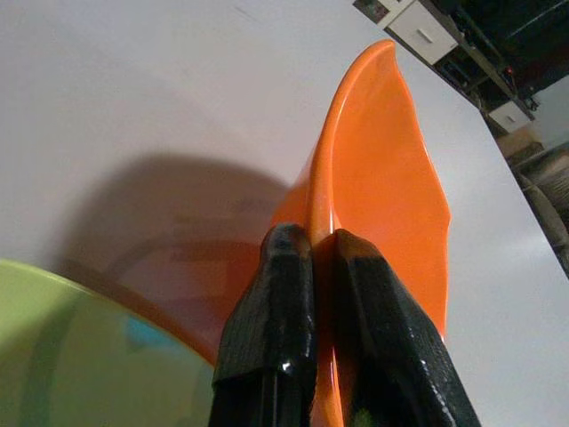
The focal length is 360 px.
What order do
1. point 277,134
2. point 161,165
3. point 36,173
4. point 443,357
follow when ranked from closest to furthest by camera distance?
1. point 443,357
2. point 36,173
3. point 161,165
4. point 277,134

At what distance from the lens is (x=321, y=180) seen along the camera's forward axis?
0.096 meters

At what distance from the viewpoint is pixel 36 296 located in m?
0.099

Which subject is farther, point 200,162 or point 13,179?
point 200,162

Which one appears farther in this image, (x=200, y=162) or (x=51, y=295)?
(x=200, y=162)

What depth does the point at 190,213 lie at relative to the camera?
6.36 inches

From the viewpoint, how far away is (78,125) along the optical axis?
144mm

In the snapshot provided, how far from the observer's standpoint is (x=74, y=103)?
0.147 meters

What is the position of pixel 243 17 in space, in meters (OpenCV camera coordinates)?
(-0.033, -0.145, 0.269)

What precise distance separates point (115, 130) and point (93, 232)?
0.161ft

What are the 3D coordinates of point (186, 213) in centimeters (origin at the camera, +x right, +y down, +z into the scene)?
(-4.4, 0.0, 16.0)

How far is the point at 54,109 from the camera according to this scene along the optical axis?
14.1cm

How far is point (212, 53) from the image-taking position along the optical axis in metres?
0.222

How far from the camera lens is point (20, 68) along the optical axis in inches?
5.48

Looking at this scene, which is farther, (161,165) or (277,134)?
(277,134)

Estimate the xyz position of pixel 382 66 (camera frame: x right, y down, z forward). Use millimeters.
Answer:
(38, -58, 144)

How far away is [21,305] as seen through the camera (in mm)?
97

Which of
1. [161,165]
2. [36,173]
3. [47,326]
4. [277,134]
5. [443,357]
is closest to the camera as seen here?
[443,357]

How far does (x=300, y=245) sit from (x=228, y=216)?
0.322 feet

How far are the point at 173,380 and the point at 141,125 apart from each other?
11.0 cm

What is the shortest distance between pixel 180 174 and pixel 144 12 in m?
0.103

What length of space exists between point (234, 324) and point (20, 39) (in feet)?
0.503

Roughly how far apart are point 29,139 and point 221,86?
0.110m
